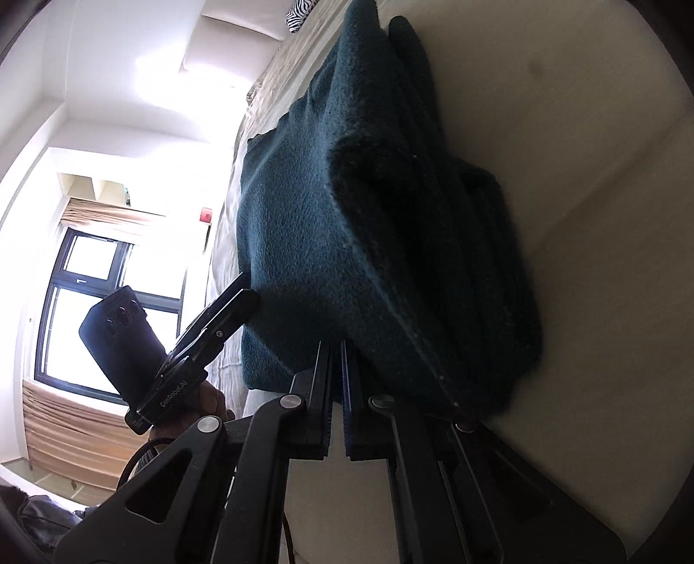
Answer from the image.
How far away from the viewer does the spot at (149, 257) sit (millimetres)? 2079 mm.
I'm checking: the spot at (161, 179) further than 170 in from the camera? Nope.
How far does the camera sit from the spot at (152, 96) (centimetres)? 137.4 cm.
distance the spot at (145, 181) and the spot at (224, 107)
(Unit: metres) 0.937 m.
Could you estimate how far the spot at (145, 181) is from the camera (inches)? 69.2 in.
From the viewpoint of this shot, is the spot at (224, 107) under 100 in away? Yep.
